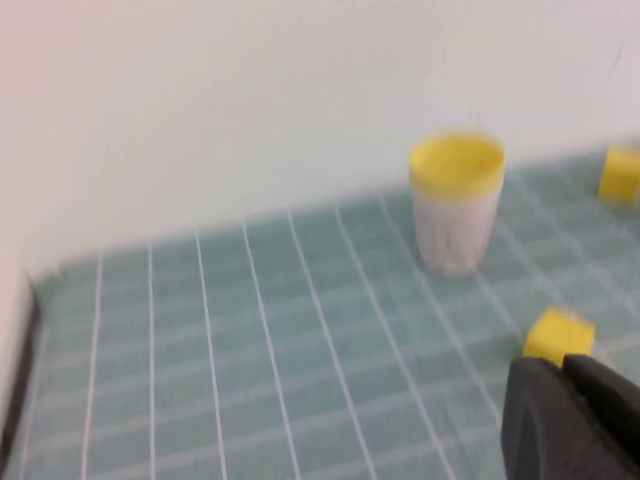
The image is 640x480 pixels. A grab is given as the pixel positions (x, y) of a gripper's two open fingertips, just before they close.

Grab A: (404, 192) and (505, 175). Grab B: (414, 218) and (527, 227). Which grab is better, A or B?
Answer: A

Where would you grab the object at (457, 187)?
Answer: [[403, 184], [509, 185]]

